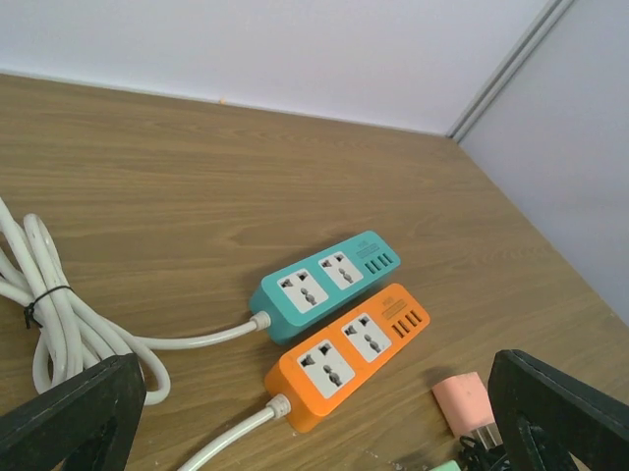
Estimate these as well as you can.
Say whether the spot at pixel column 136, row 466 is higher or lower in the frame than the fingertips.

lower

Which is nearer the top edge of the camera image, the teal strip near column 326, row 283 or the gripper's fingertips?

the teal strip near column 326, row 283

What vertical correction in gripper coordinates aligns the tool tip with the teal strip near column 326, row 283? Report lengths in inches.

4.0 inches down

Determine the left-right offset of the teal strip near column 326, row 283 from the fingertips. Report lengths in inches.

0.4 inches right

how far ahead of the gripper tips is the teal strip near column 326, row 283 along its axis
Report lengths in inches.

8.2 inches

